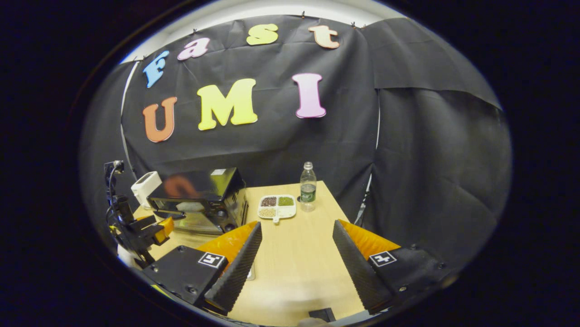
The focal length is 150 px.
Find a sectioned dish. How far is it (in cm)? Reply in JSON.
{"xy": [277, 206], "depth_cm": 58.5}
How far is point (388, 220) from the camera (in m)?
0.718
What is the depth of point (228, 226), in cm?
39.3
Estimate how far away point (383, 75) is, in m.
0.545
